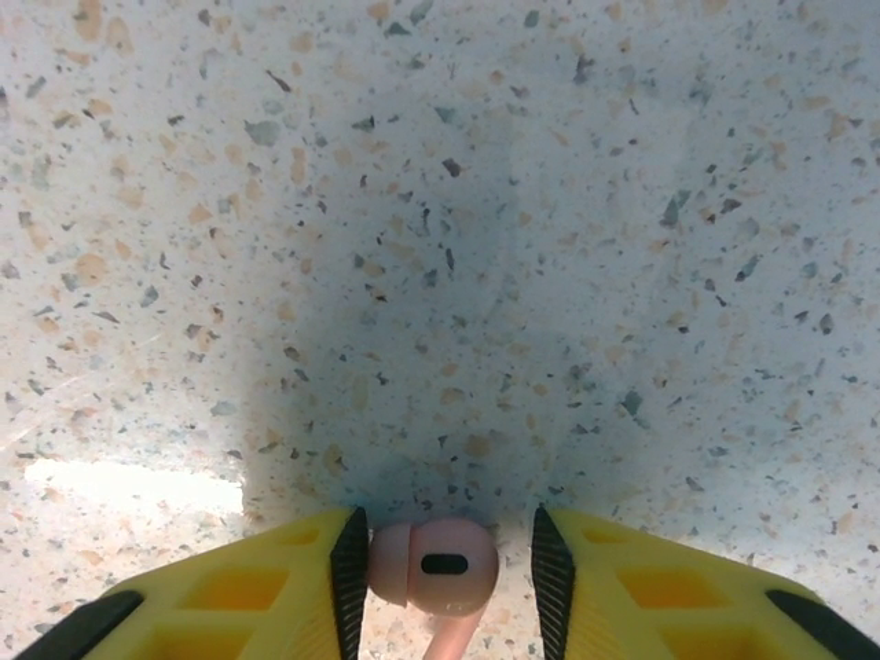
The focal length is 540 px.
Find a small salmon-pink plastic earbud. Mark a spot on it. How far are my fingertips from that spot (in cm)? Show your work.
Where the fingertips would meet: at (449, 535), depth ≈ 9.3 cm
Small salmon-pink plastic earbud: at (437, 564), depth ≈ 8.7 cm
Ahead = object depth − fingertip depth = 8.7 − 9.3 = -0.6 cm
Right of the fingertips ≈ -0.2 cm
Down from the fingertips ≈ 0.2 cm
Total distance = √(ahead² + right² + down²) = √((-0.6)² + (-0.2)² + 0.2²) = 0.7 cm
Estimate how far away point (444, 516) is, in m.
0.094
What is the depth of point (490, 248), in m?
0.083
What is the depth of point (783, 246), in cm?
8.5
